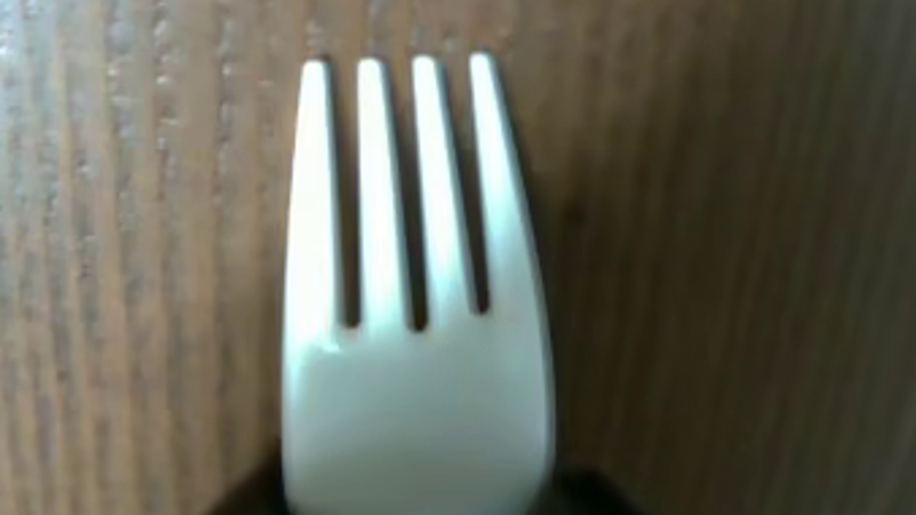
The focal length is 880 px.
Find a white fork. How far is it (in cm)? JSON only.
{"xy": [418, 407], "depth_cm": 8.6}
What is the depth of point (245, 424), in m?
0.093
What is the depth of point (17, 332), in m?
0.085
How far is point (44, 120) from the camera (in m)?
0.078
